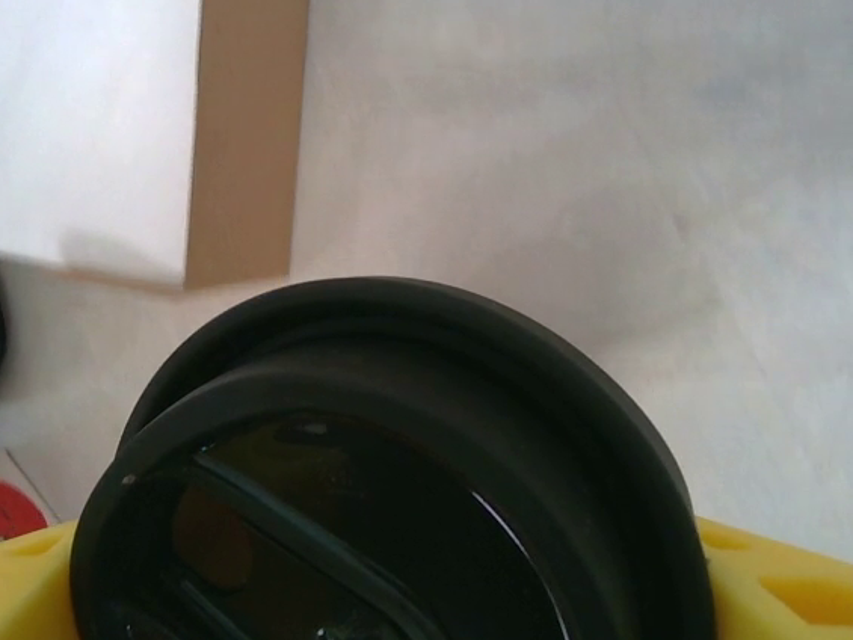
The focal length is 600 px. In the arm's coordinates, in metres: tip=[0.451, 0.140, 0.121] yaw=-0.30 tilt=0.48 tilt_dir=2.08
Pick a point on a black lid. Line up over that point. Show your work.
Black lid: pixel (405, 459)
Going straight down, the gripper lands at: (376, 548)
Error right in the picture ≈ 0.013 m
Error up in the picture ≈ 0.024 m
Picture right, in the arm's axes = (cos(yaw), sin(yaw)) = (cos(-0.30), sin(-0.30)) = (0.955, -0.296)
Picture up, in the arm's axes = (-sin(yaw), cos(yaw)) = (0.296, 0.955)
Move = error right × picture right + error up × picture up = 0.013 × (0.955, -0.296) + 0.024 × (0.296, 0.955) = (0.020, 0.019) m
Target = tip + move = (0.451, 0.140) + (0.020, 0.019) = (0.471, 0.159) m
Length of the move = √(0.020² + 0.019²) = 0.028 m
Lined up to begin with (within 0.02 m)? 0.028 ≥ 0.02, so no
